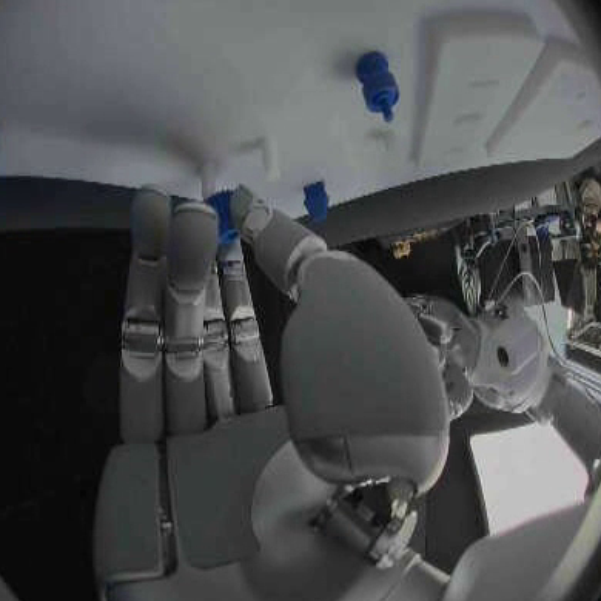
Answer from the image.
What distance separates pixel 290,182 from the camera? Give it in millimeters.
156 millimeters
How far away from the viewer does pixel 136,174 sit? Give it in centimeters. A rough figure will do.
9 centimeters
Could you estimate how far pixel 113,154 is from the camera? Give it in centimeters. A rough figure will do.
6 centimeters
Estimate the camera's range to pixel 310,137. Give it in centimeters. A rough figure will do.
10 centimeters
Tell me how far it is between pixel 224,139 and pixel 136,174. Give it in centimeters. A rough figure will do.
6 centimeters
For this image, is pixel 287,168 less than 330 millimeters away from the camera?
yes
